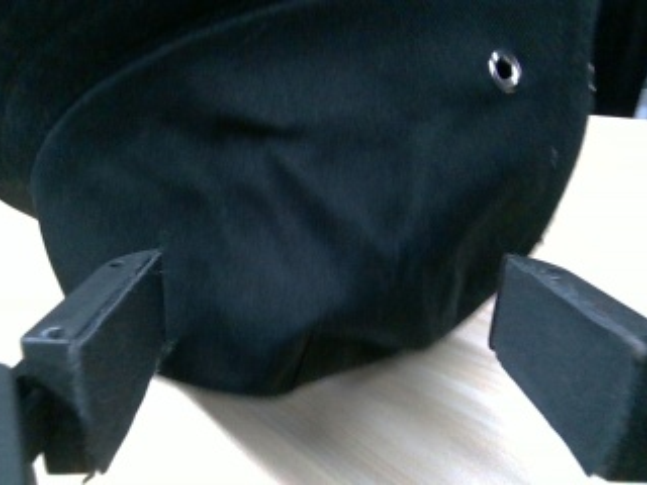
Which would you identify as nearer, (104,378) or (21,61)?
(104,378)

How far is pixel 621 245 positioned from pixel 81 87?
289 millimetres

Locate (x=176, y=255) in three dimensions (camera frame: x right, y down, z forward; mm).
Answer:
(-43, 4, 125)

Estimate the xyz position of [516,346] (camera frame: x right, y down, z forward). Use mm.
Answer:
(39, 21, 94)

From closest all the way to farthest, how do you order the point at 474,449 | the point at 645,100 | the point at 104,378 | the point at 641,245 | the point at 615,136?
1. the point at 104,378
2. the point at 474,449
3. the point at 641,245
4. the point at 615,136
5. the point at 645,100

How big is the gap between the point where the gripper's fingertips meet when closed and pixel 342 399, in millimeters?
105

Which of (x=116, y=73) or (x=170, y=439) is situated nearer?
(x=116, y=73)

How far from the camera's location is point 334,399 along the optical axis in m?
0.20

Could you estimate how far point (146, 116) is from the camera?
0.11 metres

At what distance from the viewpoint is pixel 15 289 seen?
11.39 inches

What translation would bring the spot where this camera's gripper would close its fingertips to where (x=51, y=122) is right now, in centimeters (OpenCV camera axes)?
(-7.6, -4.1, 0.6)

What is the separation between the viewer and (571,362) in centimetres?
7.8

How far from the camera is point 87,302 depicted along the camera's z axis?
0.07 meters

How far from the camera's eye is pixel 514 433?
17.7 cm

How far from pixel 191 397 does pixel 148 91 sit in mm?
146

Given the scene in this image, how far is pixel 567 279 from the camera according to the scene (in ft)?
0.28

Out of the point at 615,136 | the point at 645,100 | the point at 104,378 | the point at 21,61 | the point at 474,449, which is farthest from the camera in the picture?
the point at 645,100

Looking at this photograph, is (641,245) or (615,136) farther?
(615,136)

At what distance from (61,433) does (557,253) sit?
27.3 centimetres

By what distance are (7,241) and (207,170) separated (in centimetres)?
33.4

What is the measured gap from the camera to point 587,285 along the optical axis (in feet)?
0.28

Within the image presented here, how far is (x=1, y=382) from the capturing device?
0.178 feet

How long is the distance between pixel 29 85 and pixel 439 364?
19.2cm

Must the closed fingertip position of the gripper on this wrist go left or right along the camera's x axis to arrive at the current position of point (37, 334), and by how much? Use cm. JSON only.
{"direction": "left", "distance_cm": 3.9}

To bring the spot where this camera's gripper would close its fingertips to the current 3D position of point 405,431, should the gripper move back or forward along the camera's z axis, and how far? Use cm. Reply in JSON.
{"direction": "forward", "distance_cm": 6.8}

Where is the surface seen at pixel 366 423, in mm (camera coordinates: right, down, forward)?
(18, 75, 185)
